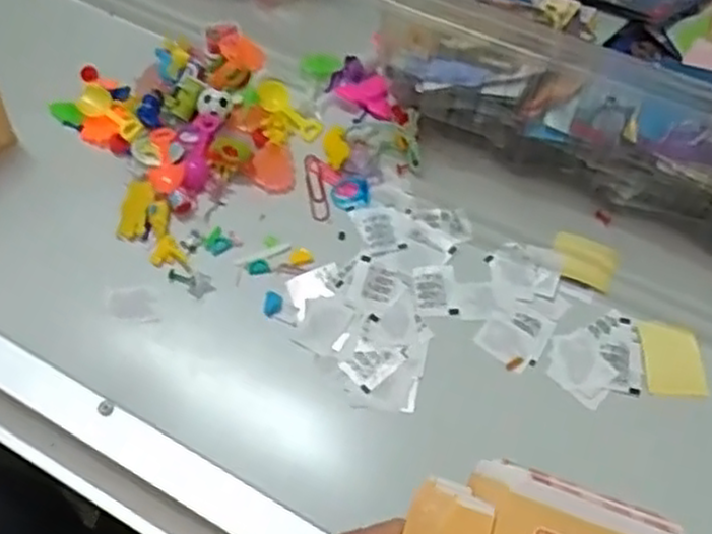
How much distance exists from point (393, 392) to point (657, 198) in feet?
0.624

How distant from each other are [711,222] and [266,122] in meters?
0.272

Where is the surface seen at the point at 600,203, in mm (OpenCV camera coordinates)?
(148, -38, 460)

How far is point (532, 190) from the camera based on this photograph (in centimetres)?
47.1

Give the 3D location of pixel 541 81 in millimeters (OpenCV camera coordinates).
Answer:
(106, -106, 433)

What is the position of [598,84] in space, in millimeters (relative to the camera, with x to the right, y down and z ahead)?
(139, -104, 436)

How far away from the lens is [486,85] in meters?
0.433

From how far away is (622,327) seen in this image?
1.404 feet

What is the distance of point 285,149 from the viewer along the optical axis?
0.480m

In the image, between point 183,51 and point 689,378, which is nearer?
point 689,378

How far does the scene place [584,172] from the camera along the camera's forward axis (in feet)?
1.492

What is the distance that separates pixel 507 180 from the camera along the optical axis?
0.474 metres

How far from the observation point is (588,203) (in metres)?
0.465

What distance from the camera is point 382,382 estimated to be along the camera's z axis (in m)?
0.408

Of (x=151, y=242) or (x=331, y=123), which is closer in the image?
(x=151, y=242)

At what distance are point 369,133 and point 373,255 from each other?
0.090 m

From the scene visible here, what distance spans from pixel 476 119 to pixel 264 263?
0.508 feet

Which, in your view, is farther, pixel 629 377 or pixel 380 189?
pixel 380 189

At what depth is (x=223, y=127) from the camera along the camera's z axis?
48.0 centimetres

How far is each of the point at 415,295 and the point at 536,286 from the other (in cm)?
7.0

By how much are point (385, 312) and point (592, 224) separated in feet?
0.462
